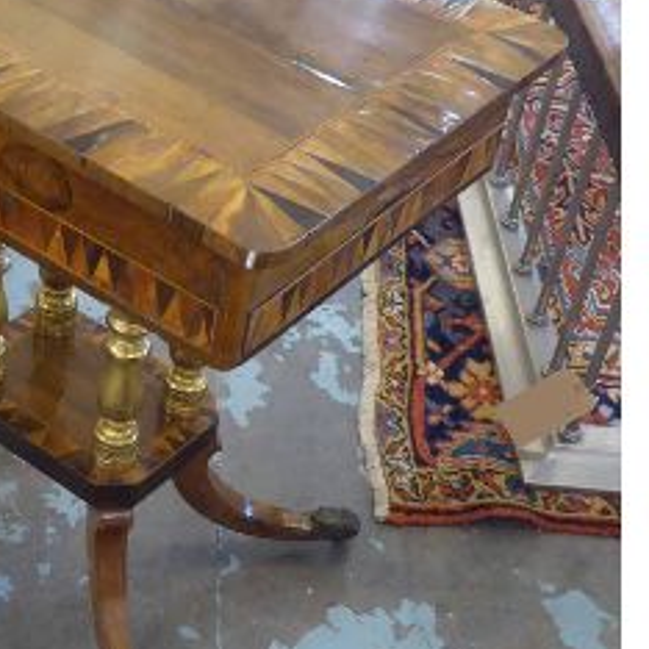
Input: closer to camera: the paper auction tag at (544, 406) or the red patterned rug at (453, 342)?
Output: Pretty sure it's the paper auction tag.
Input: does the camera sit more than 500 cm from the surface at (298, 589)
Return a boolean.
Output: false
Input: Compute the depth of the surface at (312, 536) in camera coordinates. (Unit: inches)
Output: Around 102.2 in.
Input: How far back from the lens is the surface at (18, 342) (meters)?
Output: That's 2.470 m.
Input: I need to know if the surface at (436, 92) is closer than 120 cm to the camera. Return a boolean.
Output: false
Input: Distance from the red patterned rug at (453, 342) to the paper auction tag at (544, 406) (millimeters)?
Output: Roughly 758 mm in a straight line.
